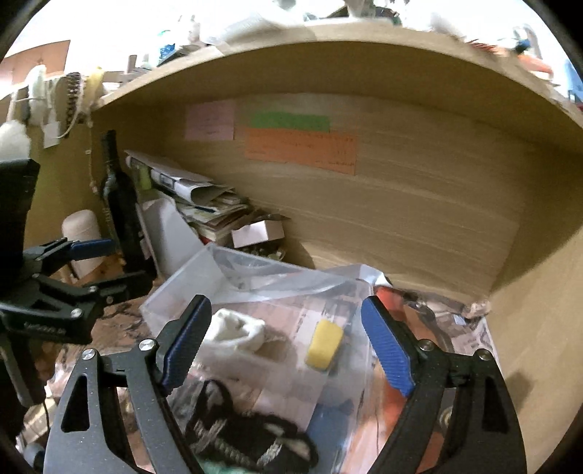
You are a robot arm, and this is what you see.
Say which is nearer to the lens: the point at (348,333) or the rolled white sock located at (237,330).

the rolled white sock located at (237,330)

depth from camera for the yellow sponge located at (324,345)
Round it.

0.25 m

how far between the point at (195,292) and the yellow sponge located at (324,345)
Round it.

0.20 m

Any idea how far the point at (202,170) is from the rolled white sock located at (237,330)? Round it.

0.36 m

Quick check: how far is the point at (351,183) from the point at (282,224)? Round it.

0.15 m

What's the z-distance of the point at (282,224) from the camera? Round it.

0.43 m

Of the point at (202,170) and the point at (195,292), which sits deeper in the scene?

the point at (202,170)

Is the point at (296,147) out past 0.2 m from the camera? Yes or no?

yes

